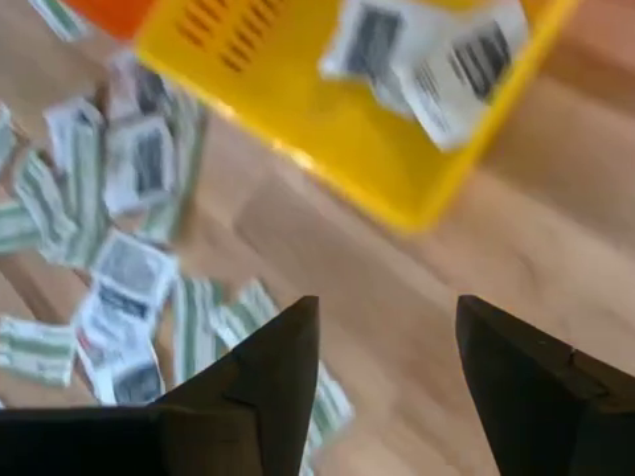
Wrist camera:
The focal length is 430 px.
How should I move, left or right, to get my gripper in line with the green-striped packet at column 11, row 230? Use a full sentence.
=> In the photo, the green-striped packet at column 11, row 230 is found to the left of the gripper.
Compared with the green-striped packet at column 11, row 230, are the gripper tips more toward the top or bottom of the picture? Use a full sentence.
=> The gripper tips are closer to the bottom edge than the green-striped packet at column 11, row 230.
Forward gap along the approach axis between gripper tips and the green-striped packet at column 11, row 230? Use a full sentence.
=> Projected onto the approach axis, the distance from the fingertips to the green-striped packet at column 11, row 230 comes to 7.0 inches.
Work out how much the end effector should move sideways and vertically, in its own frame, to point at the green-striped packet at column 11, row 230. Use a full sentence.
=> To center the green-striped packet at column 11, row 230 on the tool axis, the gripper moves 9.6 inches left and 1.6 inches down.
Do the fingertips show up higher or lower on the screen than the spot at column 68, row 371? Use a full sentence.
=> The fingertips are higher in the image.
